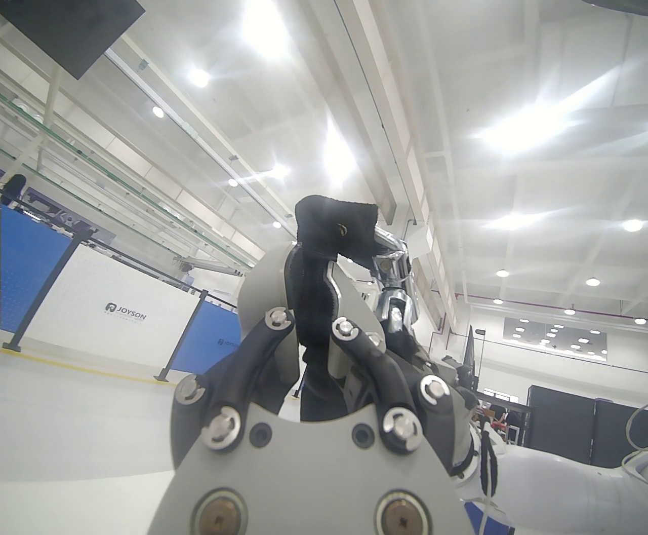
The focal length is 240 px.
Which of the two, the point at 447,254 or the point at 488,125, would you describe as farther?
the point at 447,254

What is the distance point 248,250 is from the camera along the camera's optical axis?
265.08 inches

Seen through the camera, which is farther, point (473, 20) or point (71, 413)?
point (473, 20)

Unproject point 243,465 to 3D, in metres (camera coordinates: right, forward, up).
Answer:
(-0.017, 0.055, -0.047)

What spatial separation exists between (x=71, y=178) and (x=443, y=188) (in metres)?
7.008

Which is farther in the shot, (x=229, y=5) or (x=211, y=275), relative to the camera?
(x=211, y=275)

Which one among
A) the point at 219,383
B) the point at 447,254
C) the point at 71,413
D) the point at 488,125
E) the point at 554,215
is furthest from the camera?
the point at 447,254

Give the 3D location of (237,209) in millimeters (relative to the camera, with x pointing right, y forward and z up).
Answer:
(-1930, 6010, 1429)

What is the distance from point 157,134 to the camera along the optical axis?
447.1 centimetres

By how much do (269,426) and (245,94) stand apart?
465.5 centimetres

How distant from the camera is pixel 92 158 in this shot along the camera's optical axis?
4.409 m

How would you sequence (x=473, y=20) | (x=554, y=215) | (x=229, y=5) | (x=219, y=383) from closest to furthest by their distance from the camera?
1. (x=219, y=383)
2. (x=473, y=20)
3. (x=229, y=5)
4. (x=554, y=215)

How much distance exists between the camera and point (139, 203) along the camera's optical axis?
210.14 inches

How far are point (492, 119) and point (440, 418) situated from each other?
4.277 m

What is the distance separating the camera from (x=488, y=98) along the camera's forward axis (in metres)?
2.882

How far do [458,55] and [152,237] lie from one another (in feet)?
21.977

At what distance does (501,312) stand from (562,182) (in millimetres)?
4031

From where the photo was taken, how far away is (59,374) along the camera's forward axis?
1.877 m

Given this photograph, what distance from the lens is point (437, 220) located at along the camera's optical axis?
4862mm

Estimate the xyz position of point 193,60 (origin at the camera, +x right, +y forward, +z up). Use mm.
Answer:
(-1812, 3418, 3095)

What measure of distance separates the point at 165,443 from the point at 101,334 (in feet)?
4.766

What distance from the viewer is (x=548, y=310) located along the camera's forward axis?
5.592 metres

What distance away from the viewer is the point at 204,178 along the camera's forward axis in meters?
5.221
